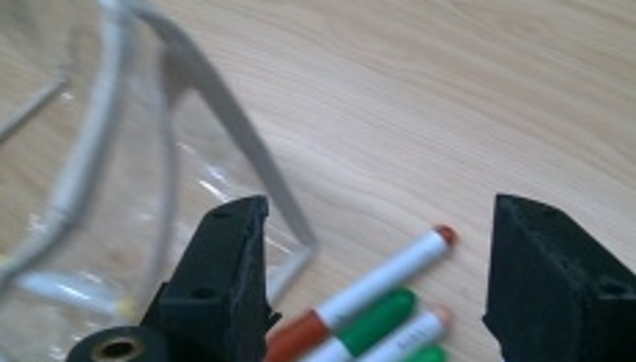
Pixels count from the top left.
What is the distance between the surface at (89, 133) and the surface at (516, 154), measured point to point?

I'd say 28 centimeters.

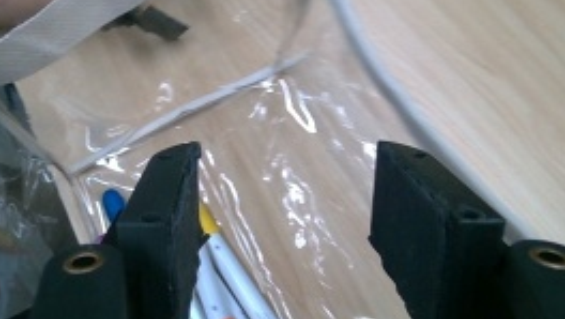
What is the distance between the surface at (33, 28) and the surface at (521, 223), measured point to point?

I'd say 34 centimeters.

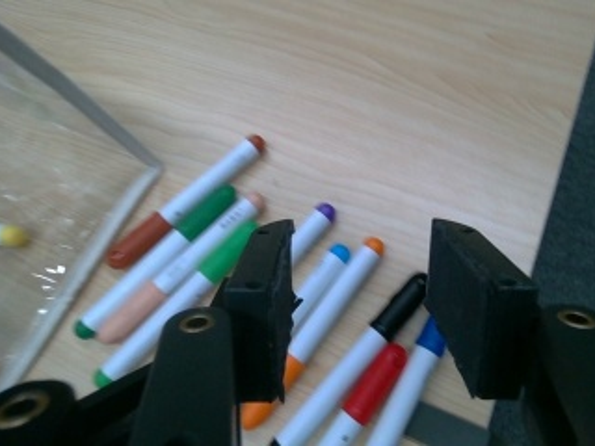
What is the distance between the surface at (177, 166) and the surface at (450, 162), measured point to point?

I'd say 20 centimeters.

